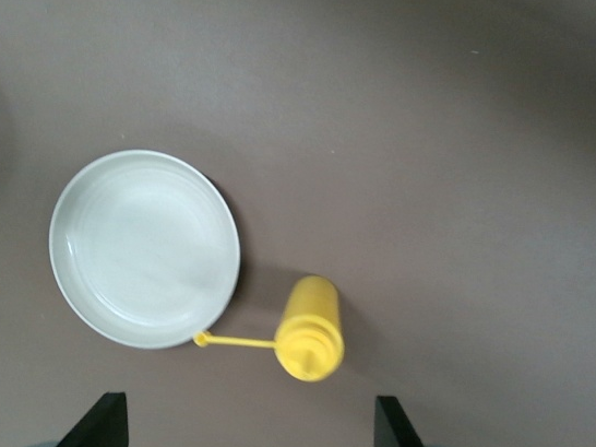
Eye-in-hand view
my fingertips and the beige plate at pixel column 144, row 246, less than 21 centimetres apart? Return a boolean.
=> false
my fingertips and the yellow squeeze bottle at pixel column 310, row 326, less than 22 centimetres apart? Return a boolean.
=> true
